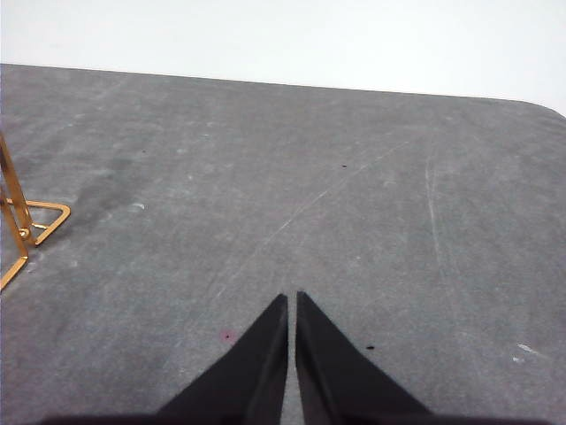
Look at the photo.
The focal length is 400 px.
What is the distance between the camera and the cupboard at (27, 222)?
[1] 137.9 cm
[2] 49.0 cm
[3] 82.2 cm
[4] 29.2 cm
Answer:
[4]
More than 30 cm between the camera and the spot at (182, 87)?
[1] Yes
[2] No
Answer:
[1]
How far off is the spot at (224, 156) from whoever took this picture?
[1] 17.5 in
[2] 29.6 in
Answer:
[1]
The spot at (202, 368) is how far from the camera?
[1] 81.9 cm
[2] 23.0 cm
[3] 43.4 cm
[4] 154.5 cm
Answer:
[2]
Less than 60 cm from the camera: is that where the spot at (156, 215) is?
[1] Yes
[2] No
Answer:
[1]
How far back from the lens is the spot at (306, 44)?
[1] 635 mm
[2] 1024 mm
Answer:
[1]
